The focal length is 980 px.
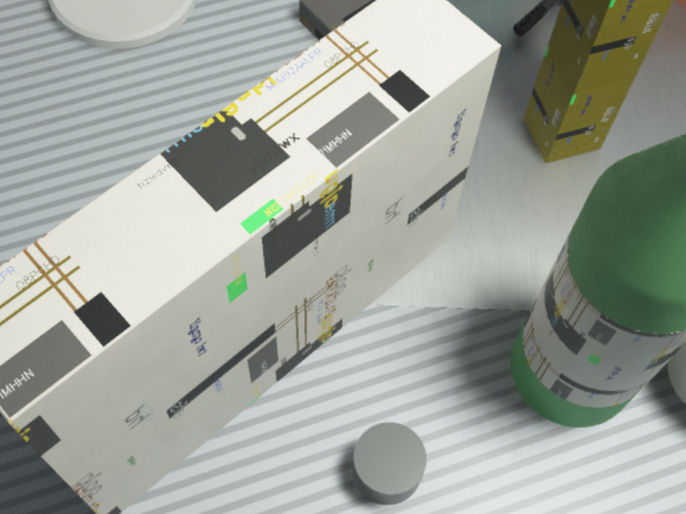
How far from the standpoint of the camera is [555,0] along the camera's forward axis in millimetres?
709

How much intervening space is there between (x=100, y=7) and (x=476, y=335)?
1.161 ft

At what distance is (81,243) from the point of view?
1.329ft

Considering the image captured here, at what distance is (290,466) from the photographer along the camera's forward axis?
0.567 meters

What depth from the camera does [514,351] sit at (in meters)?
0.587

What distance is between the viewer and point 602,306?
17.54 inches

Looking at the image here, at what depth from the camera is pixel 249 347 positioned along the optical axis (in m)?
0.507

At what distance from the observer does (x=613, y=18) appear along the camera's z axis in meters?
0.531

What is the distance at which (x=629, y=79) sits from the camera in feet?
1.956

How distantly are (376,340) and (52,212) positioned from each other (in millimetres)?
228

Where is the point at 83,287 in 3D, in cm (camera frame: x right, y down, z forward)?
(-10.6, 1.2, 39.6)

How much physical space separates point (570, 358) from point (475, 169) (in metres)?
0.193

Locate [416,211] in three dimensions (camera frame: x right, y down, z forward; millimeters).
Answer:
(41, -25, 545)

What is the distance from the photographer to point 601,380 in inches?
20.00

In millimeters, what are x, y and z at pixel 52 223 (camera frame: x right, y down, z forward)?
(-189, -22, 633)
